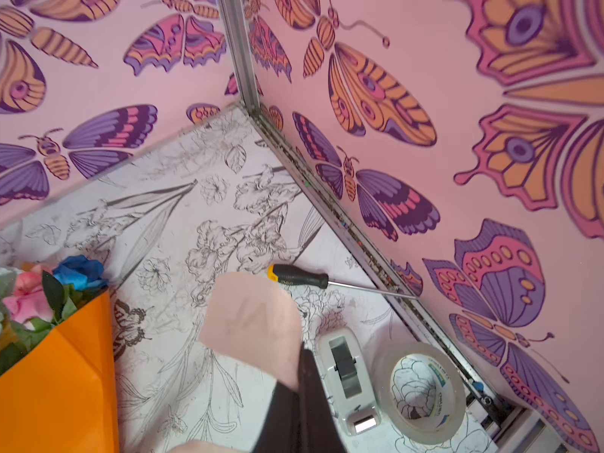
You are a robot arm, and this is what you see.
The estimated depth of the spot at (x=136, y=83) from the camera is 46.3 centimeters.
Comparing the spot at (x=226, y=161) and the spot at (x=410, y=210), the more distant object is the spot at (x=226, y=161).
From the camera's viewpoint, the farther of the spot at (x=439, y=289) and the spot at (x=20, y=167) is the spot at (x=20, y=167).
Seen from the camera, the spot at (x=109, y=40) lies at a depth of 39.9 centimeters.
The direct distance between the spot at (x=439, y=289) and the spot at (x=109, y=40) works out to 63.4 centimeters.
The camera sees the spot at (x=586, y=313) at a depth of 22.0 centimeters.
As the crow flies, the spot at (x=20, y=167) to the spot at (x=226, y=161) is 36.2 centimeters.
